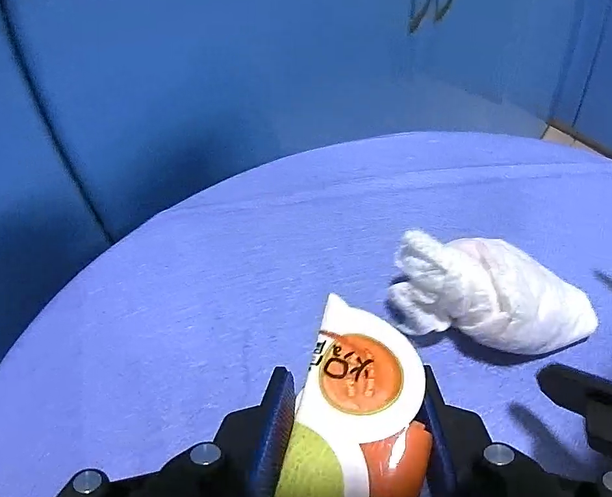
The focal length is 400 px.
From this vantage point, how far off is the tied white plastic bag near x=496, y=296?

12.1cm.

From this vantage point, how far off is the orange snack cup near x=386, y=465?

8.3cm.

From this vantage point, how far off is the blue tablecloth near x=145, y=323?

15.6cm.

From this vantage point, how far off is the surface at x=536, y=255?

16.1cm.

